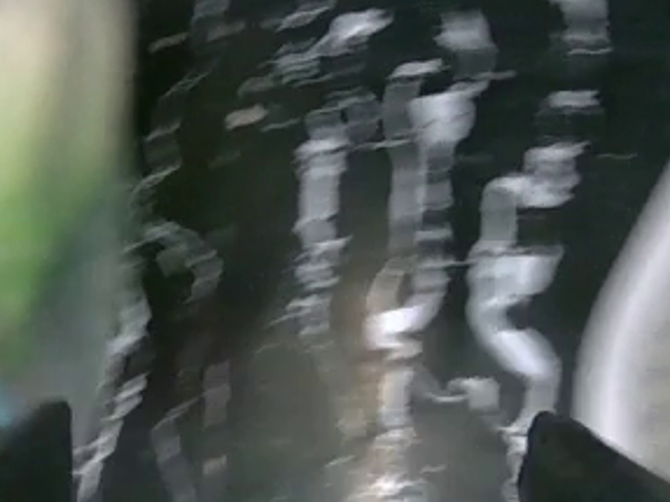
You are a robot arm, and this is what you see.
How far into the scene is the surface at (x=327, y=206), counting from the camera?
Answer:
~34.7cm.
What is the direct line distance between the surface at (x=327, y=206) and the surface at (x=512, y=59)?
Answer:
~8.4cm.
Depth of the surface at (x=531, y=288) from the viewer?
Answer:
~31.5cm.
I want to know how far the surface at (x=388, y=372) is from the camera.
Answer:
~33.6cm.
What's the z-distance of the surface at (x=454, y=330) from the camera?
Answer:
~32.6cm.
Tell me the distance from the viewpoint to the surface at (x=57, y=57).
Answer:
~31.7cm.
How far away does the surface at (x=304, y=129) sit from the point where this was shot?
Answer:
~35.1cm.
